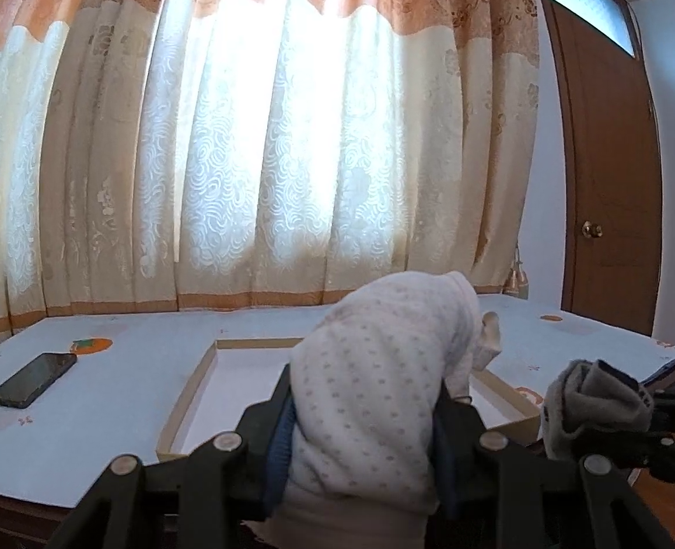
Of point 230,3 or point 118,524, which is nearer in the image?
point 118,524

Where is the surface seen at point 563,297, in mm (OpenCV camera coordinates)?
(721, 71, 981)

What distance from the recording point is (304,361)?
95mm

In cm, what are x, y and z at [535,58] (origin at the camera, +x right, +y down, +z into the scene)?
(53.2, -60.2, 74.0)

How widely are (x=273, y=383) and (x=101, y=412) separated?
7.29 inches

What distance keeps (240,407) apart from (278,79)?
22.84 inches

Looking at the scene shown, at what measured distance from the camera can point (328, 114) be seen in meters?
0.66

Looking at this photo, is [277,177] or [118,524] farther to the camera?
[277,177]

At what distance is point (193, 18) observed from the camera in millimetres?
555

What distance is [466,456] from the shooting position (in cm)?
6.4

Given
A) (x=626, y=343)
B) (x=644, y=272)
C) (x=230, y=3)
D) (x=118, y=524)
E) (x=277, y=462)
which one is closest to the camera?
(x=118, y=524)

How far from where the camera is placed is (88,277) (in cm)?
59.2

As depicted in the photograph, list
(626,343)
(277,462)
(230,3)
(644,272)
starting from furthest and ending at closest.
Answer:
(644,272) → (230,3) → (626,343) → (277,462)

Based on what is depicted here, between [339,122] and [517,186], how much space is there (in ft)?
1.52

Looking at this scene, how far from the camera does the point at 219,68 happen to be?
22.54 inches

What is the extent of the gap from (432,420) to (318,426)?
0.03 meters

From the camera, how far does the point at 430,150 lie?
0.72 metres

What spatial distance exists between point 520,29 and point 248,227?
2.858ft

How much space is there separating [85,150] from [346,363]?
2.317 ft

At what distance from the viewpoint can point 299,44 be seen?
0.61m

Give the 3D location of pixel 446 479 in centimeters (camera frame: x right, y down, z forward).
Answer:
(2.3, 4.4, 6.5)

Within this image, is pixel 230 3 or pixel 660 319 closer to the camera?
pixel 230 3

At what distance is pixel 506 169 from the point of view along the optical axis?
76.4cm
